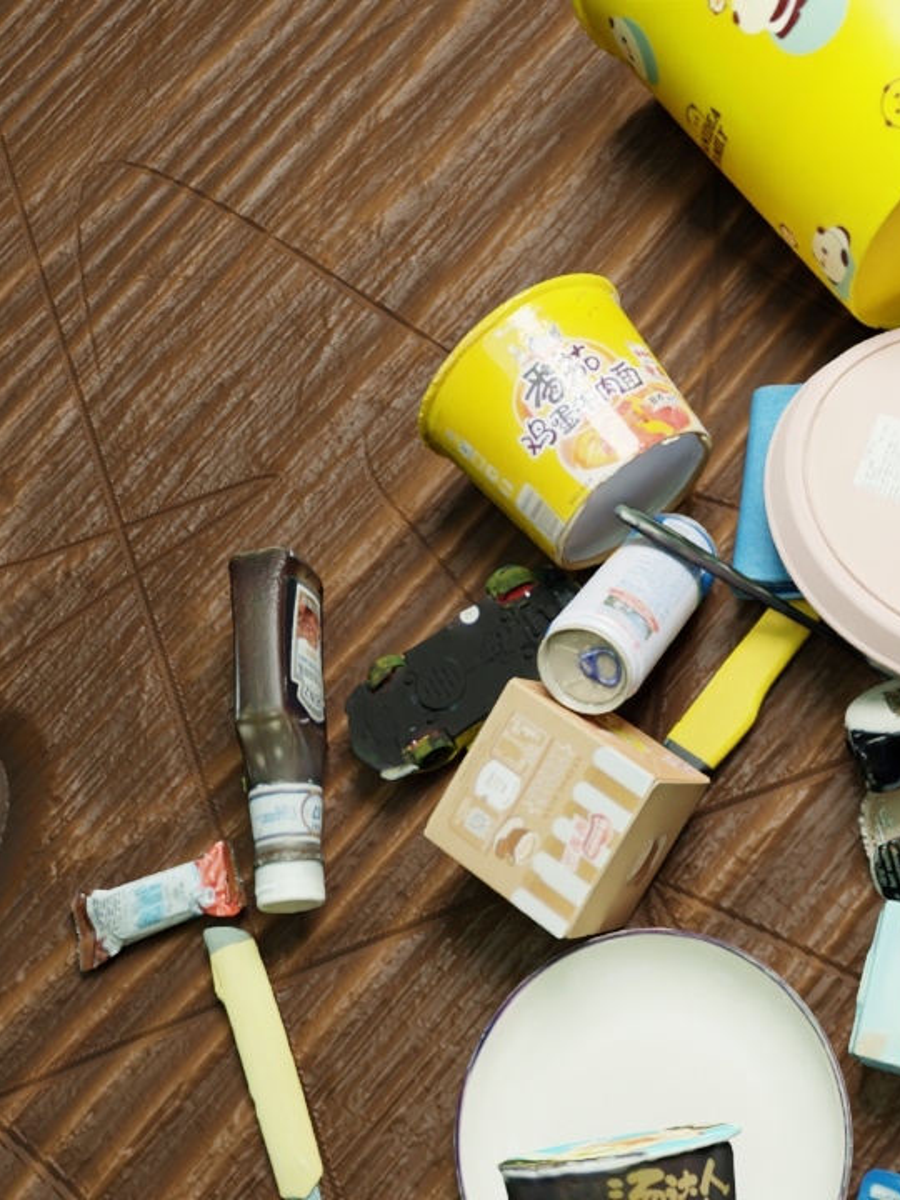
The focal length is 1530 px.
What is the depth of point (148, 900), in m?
0.834
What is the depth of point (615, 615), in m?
0.763
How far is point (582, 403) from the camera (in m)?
0.783
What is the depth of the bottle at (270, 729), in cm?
83.8
